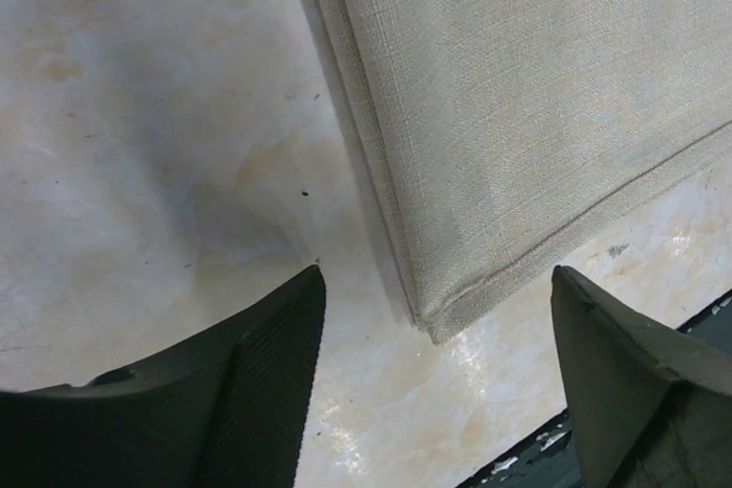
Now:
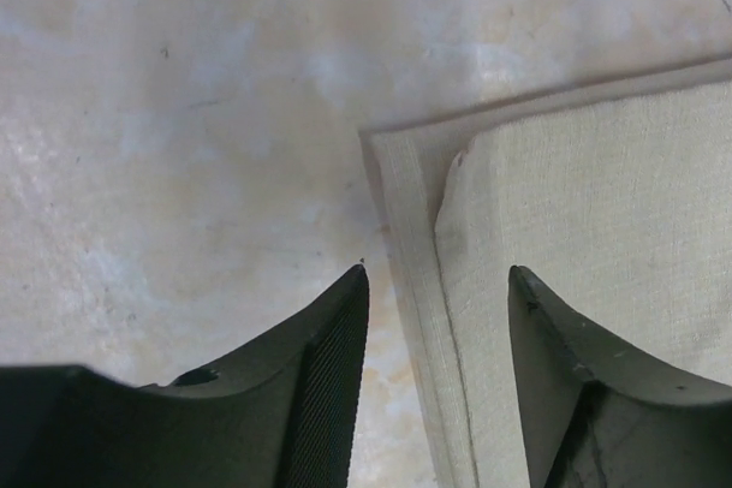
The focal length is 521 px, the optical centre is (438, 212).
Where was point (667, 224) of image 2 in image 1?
out of view
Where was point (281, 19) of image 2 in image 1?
out of view
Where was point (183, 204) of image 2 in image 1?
out of view
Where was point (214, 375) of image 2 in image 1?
on the gripper
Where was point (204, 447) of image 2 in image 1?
on the gripper
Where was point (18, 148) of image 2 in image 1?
out of view
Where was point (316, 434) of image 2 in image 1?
on the gripper
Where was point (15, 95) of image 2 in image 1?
out of view
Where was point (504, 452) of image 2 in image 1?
[413, 49]
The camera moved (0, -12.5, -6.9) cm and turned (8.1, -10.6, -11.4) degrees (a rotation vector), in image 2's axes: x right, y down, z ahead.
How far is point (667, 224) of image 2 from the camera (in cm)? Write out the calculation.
Same point in image 1: out of view, so can't triangulate
Estimated depth ≈ 20.4 cm
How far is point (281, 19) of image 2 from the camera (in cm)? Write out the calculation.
Same point in image 1: out of view, so can't triangulate
Estimated depth ≈ 14.4 cm
